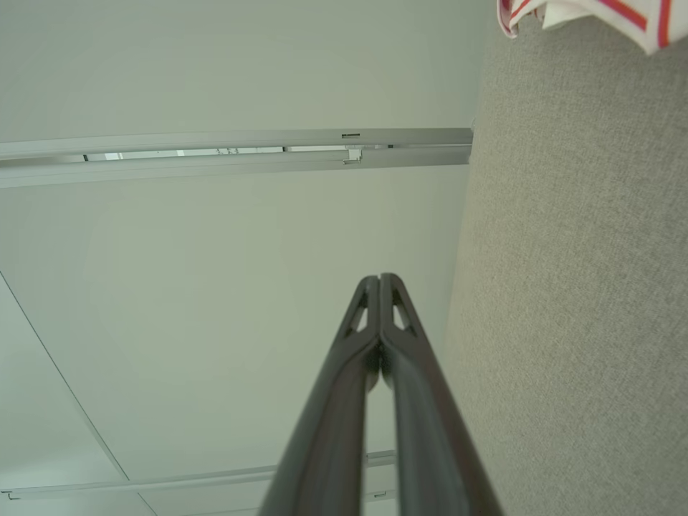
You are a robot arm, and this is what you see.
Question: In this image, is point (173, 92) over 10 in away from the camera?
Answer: yes

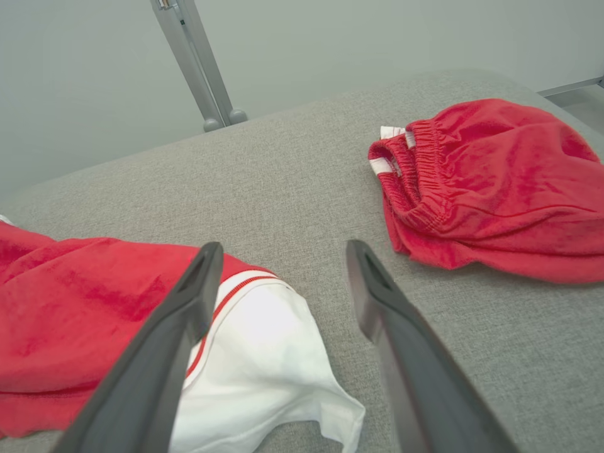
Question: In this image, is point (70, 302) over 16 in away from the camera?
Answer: no

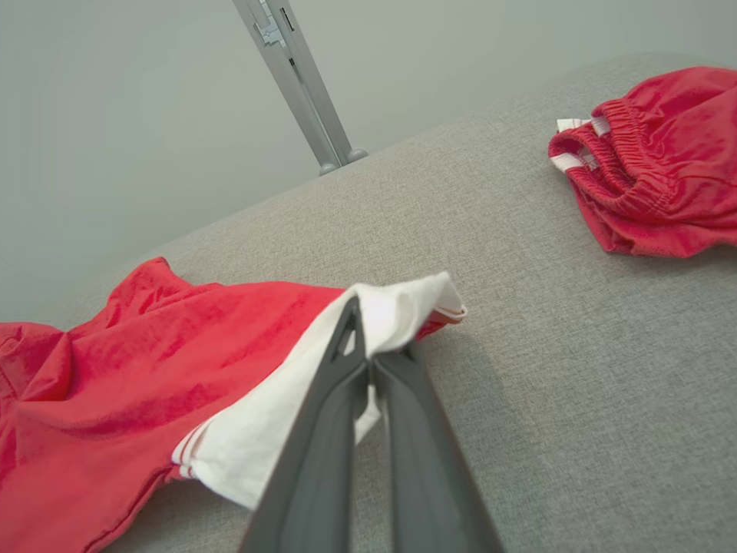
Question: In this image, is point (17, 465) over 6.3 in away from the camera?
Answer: yes

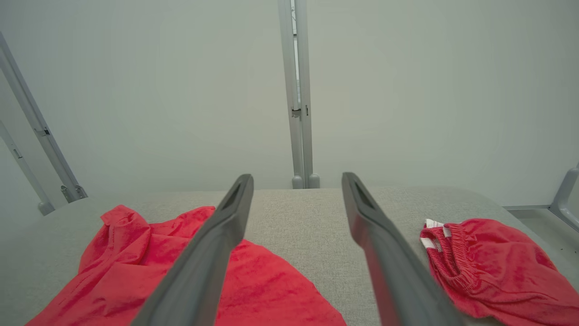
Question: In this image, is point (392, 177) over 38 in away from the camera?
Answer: no

